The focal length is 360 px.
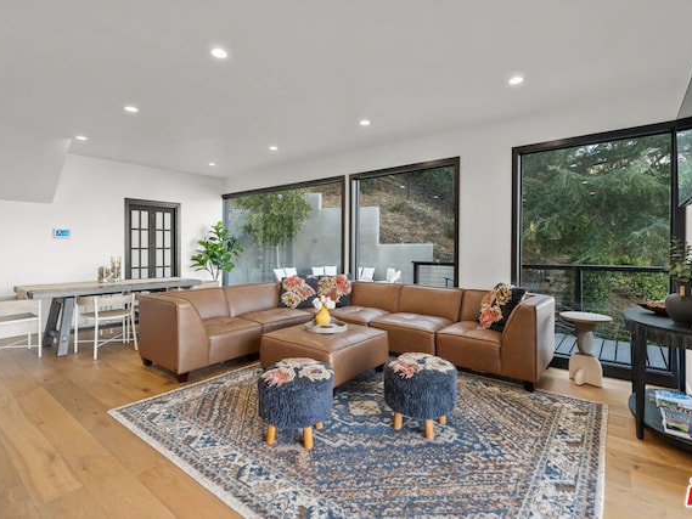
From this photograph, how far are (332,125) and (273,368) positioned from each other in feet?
9.48

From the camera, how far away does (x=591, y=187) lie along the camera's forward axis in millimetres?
3570

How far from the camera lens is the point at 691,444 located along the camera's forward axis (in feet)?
6.47

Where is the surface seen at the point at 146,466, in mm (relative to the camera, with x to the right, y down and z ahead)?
(-1083, 1125, 1983)

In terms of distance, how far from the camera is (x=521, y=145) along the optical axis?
12.4 ft

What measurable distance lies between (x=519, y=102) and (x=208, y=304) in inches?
147

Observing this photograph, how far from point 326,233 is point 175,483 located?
430cm

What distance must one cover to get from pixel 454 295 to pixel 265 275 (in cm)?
408

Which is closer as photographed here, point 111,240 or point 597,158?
point 597,158

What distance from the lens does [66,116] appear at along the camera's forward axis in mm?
3795

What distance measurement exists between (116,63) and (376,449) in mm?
3262

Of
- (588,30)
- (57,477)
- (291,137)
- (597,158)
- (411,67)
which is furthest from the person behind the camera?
(291,137)

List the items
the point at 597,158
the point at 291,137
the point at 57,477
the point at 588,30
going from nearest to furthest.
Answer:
the point at 57,477 → the point at 588,30 → the point at 597,158 → the point at 291,137

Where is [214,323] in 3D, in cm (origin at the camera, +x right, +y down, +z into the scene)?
(-132, 65, 367)

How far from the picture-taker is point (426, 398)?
2.19 meters

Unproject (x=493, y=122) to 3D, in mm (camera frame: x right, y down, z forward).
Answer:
(1622, -1512, 3905)

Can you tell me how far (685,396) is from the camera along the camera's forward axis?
2475 millimetres

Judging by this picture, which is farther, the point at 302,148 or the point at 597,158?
the point at 302,148

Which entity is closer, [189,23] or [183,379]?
[189,23]

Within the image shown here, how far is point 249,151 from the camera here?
524cm

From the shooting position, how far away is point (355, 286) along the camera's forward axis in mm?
4818

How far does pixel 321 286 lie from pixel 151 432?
101 inches

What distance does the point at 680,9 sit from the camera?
2.03 m
